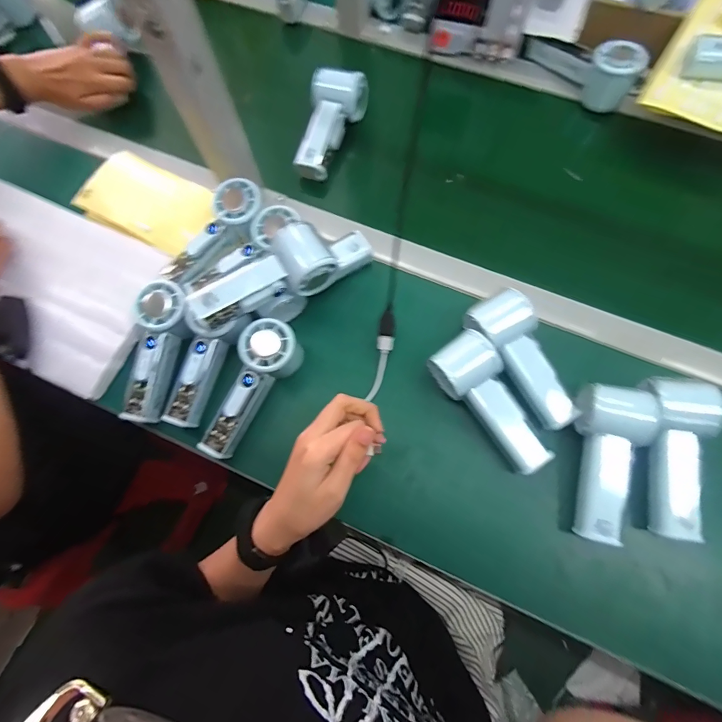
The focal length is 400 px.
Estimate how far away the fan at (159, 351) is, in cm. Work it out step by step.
Edges: (169, 280), (148, 424)
True size ≈ 15.8 cm
Size in pixels = √((169 - 148)² + (424 - 280)²) = 146 px
Depth = focal length · true size / size in pixels = 400 · 15.8 / 146 = 43.3 cm
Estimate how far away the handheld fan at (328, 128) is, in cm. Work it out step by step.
Edges: (343, 69), (318, 182)
True size ≈ 15.6 cm
Size in pixels = √((343 - 318)² + (182 - 69)²) = 116 px
Depth = focal length · true size / size in pixels = 400 · 15.6 / 116 = 53.8 cm
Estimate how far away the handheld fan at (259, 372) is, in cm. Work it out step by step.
Edges: (289, 325), (197, 447)
True size ≈ 16.4 cm
Size in pixels = √((289 - 197)² + (447 - 325)²) = 153 px
Depth = focal length · true size / size in pixels = 400 · 16.4 / 153 = 42.9 cm
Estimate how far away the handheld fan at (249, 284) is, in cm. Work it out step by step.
Edges: (192, 330), (321, 237)
True size ≈ 16.4 cm
Size in pixels = √((321 - 192)² + (330 - 237)²) = 159 px
Depth = focal length · true size / size in pixels = 400 · 16.4 / 159 = 41.3 cm
